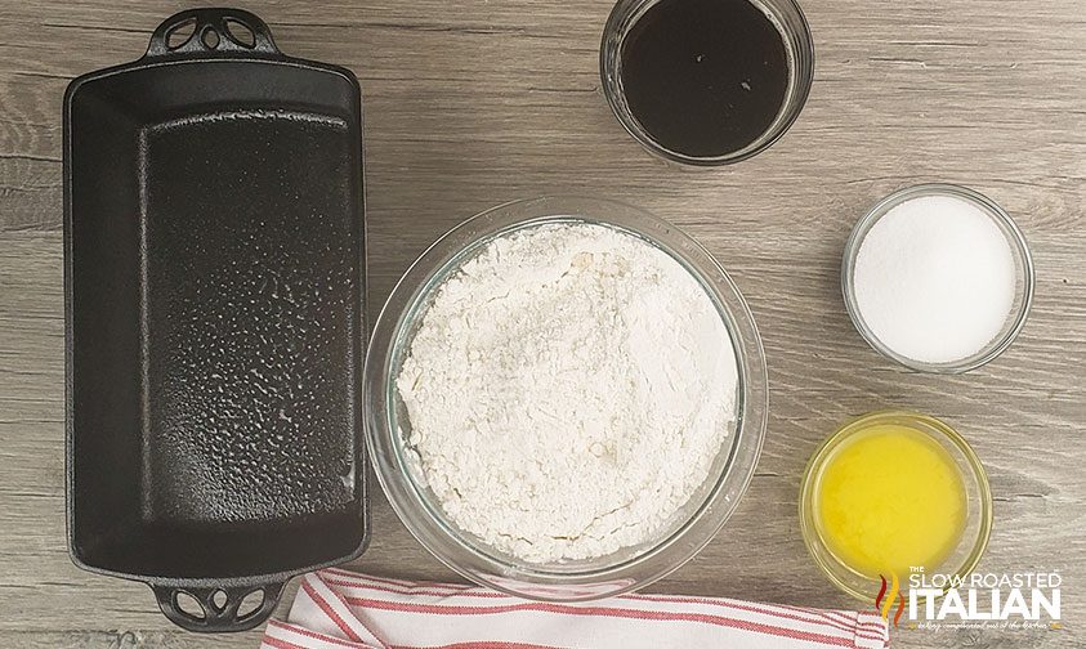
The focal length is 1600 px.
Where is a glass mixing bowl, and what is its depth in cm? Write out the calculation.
Position in the image: (562, 572)
Endpoints: (392, 298), (724, 522)
Apparent span = √((724 − 392)² + (522 − 298)²) = 400 px
Actual span ≈ 19.4 cm
Distance = focal length × actual span ÷ apparent span = 1600 × 19.4 ÷ 400 = 77.6 cm
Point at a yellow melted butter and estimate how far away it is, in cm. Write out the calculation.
Position in the image: (890, 501)
Endpoints: (884, 574), (897, 424)
Apparent span = √((897 − 884)² + (574 − 424)²) = 151 px
Actual span ≈ 7.7 cm
Distance = focal length × actual span ÷ apparent span = 1600 × 7.7 ÷ 151 = 81.6 cm
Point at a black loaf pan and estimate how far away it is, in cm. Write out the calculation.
Position in the image: (214, 318)
Endpoints: (214, 9), (214, 627)
Apparent span = 627 − 9 = 618 px
Actual span ≈ 31.7 cm
Distance = focal length × actual span ÷ apparent span = 1600 × 31.7 ÷ 618 = 82.1 cm
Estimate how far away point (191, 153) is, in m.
0.83
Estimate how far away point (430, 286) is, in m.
0.77
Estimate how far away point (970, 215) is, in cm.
80.7
